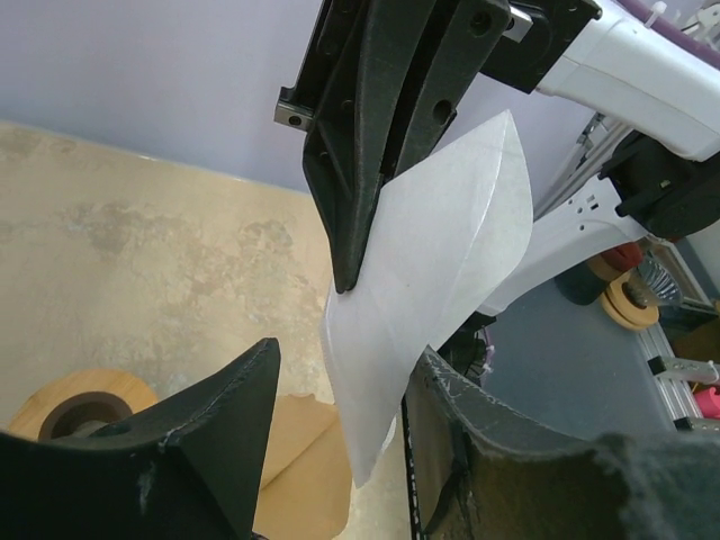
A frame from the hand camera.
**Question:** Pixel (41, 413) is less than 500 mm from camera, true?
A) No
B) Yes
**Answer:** B) Yes

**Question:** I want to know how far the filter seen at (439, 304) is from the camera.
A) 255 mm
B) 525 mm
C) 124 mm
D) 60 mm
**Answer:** C) 124 mm

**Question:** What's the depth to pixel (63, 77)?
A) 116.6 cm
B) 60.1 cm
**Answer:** B) 60.1 cm

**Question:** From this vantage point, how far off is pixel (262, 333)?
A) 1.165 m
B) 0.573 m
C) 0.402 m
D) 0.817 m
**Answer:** B) 0.573 m

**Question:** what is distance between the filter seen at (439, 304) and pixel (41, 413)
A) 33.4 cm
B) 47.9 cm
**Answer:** A) 33.4 cm

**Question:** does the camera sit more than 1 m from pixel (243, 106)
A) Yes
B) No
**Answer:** B) No

